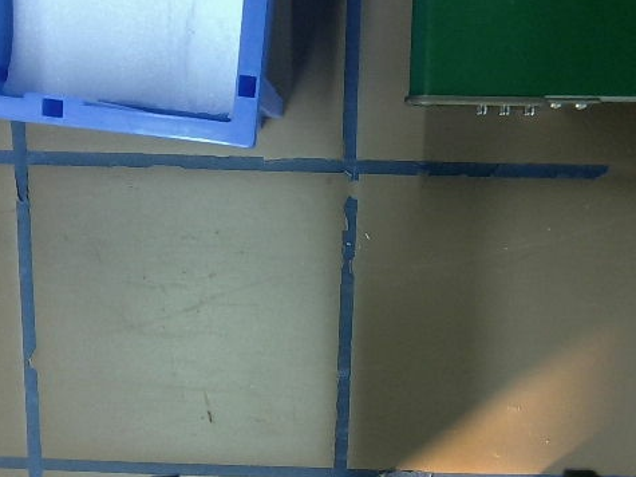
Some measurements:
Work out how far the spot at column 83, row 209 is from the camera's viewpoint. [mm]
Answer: 459 mm or so.
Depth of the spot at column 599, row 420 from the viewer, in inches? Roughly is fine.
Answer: It's 19 in away.
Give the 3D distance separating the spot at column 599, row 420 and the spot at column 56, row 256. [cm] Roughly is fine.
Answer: Approximately 43 cm.
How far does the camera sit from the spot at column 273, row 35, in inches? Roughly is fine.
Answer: The spot at column 273, row 35 sits about 17 in away.
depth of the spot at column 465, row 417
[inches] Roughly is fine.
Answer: 19 in.
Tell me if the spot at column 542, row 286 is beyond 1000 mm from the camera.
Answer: no
